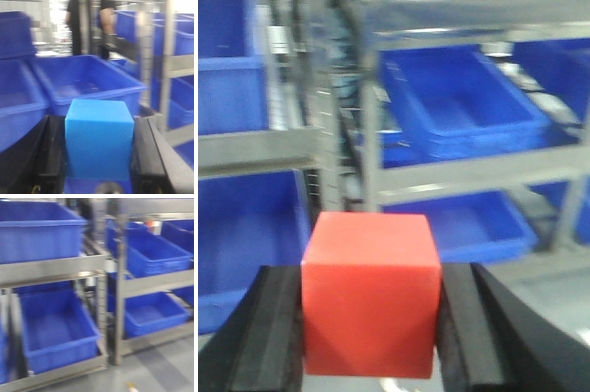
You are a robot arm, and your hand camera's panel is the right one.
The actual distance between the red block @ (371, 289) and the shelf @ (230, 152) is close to 29.5 inches.
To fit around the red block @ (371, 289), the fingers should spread 1.3 inches.
